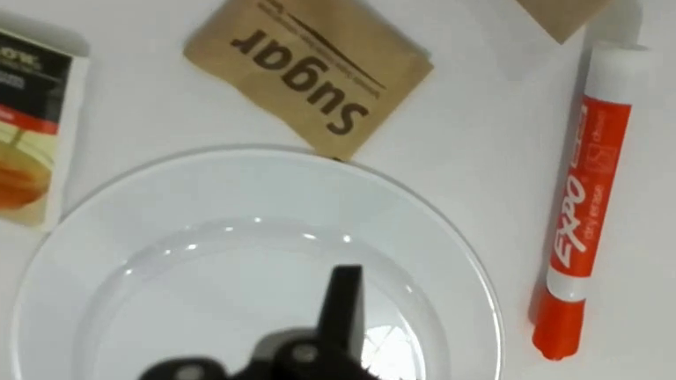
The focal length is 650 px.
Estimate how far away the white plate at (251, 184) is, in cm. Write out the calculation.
Physical size ≈ 17.4 cm
Opposite edges: (12, 364), (473, 252)
Size in the image = √((473 - 12)² + (364 - 252)²) = 474 px
Depth = focal length × physical size / size in the image = 650 × 17.4 / 474 = 23.9 cm
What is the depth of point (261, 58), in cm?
20.1
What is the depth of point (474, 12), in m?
0.20
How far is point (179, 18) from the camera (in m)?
0.20
